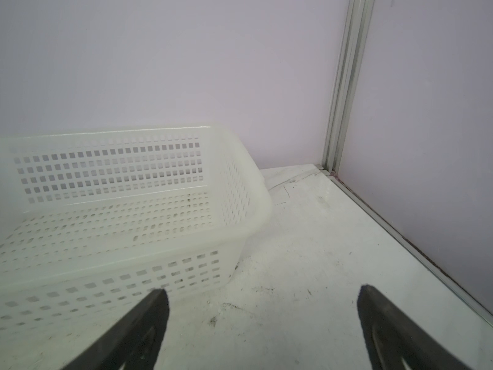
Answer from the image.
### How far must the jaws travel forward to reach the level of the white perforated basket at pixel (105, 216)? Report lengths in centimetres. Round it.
approximately 19 centimetres

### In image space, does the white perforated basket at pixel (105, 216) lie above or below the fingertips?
above

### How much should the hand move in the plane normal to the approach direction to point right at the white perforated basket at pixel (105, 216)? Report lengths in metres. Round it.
0.22 metres to the left; 0.09 metres down

